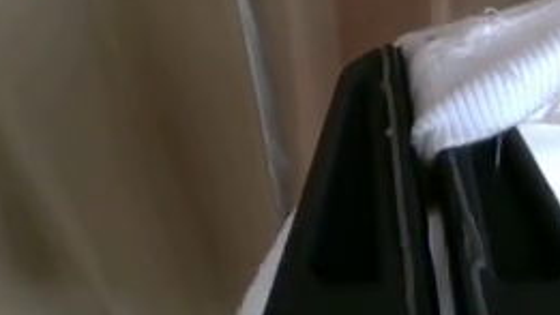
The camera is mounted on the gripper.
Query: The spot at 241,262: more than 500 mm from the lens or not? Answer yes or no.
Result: yes
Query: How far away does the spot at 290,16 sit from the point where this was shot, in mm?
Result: Around 687 mm.
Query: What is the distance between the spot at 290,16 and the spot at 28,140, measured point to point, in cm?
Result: It's about 29.1 cm.
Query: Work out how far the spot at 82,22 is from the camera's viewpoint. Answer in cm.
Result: 69.8 cm or so.
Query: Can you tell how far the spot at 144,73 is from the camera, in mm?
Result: The depth is 785 mm.
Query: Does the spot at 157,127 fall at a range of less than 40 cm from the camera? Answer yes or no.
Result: no
